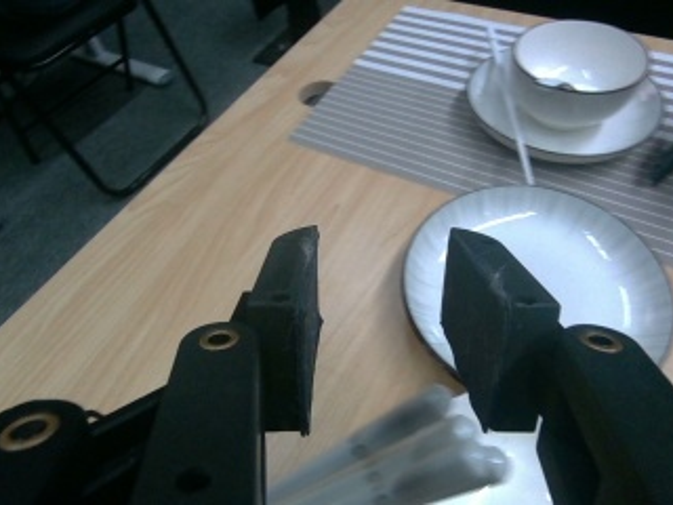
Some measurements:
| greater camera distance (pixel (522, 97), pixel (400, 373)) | pixel (522, 97) |
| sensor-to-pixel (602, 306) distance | 0.327 metres |
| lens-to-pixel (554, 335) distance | 0.075 metres |
